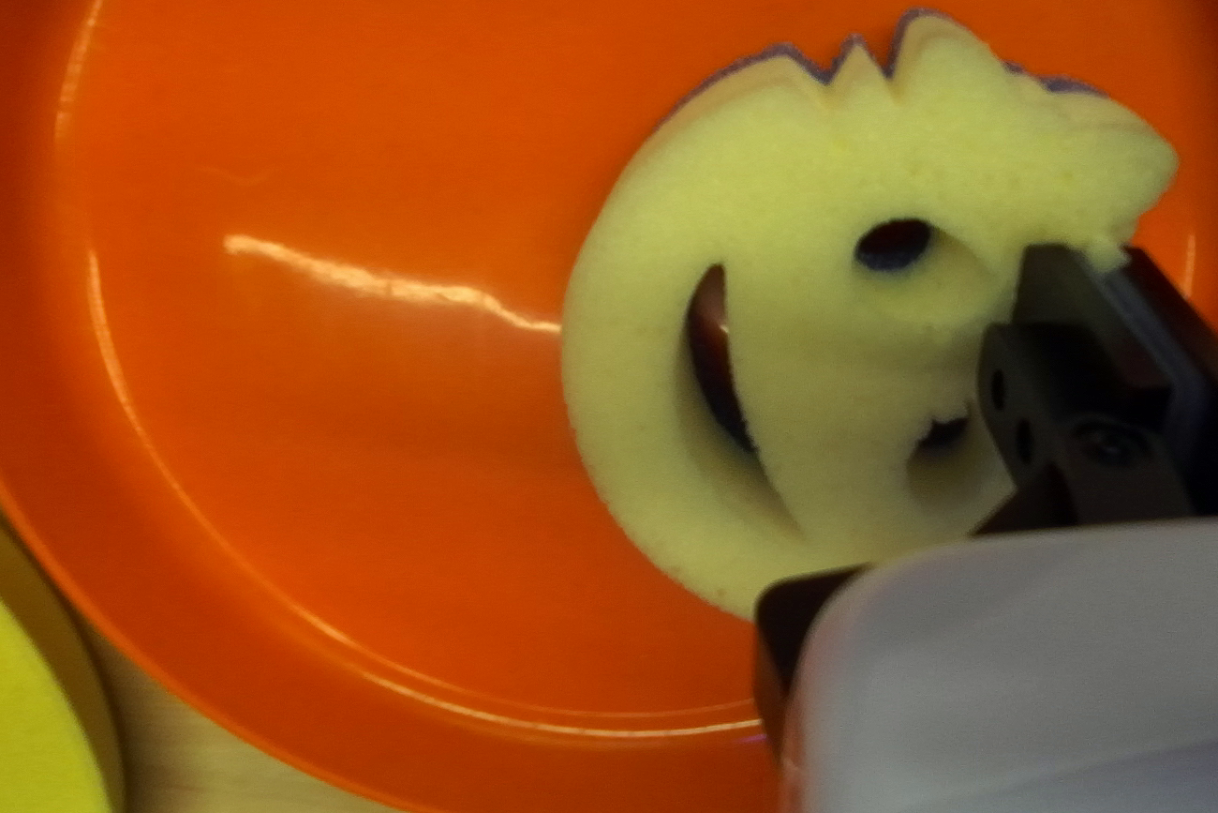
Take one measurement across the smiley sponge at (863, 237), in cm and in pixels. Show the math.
Physical size ~ 10.6 cm
Opposite edges: (685, 585), (969, 31)
Size in pixels = sqrt((969 - 685)**2 + (585 - 31)**2) = 623 px
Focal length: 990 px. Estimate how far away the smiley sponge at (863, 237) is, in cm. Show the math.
Depth = focal length * physical size / size in pixels = 990 * 10.6 / 623 = 16.8 cm
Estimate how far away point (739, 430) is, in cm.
18.8
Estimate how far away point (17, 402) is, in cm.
19.3
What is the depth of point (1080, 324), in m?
0.130
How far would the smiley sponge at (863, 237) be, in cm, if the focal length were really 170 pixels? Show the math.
Depth = focal length * physical size / size in pixels = 170 * 10.6 / 623 = 2.9 cm
